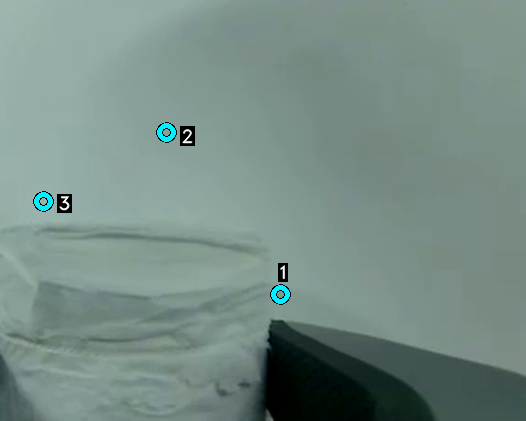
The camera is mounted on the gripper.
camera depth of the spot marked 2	17.5cm
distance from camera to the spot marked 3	18.6cm
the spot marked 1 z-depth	16.1cm
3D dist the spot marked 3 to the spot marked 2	13.2cm
